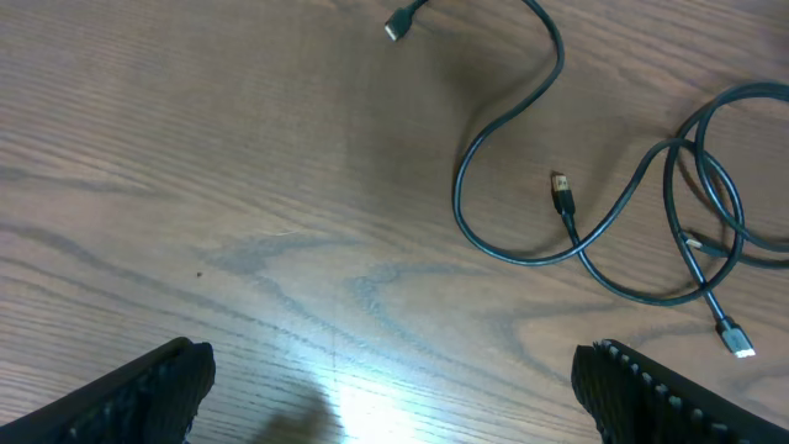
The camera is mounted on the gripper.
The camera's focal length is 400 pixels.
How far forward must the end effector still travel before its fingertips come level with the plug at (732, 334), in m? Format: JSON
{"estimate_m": 0.172}
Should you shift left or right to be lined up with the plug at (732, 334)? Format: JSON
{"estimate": "right"}
